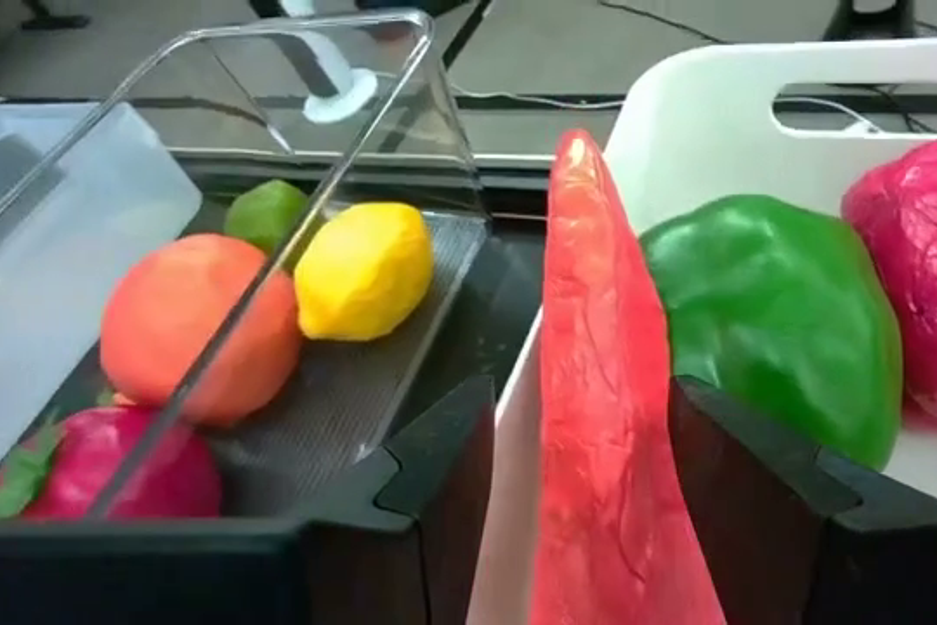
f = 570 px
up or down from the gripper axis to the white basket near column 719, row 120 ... Up.
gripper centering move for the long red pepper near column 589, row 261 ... Left: 0 cm / up: 2 cm.
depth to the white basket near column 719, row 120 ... 19 cm.
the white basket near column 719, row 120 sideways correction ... Right: 5 cm.
